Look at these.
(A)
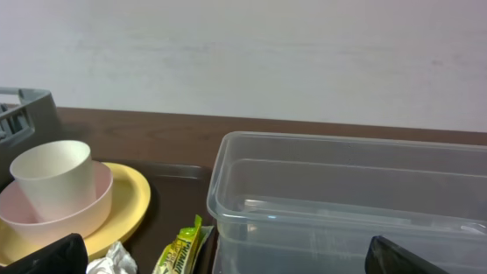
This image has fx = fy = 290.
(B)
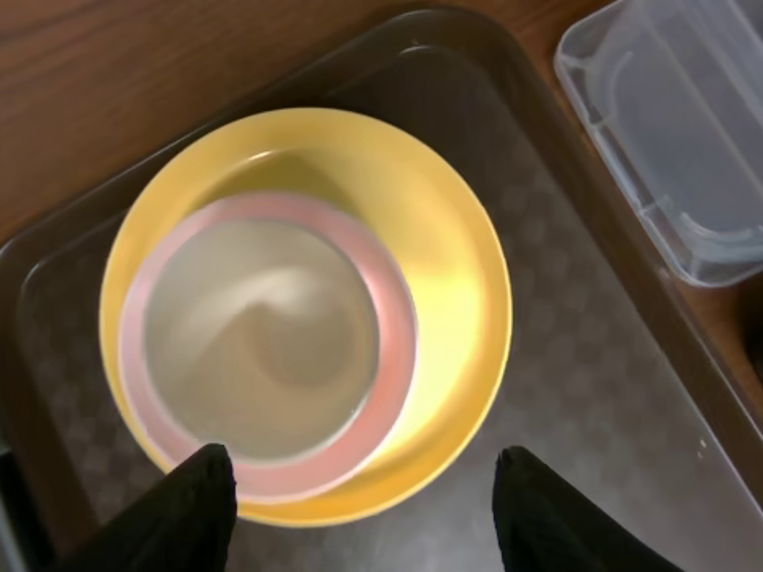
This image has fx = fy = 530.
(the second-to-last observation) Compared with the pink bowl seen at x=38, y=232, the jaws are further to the right in the image.
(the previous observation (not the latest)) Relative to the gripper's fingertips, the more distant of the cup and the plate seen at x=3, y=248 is the plate.
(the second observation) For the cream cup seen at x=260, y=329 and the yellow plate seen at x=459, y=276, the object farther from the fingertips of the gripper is the yellow plate.
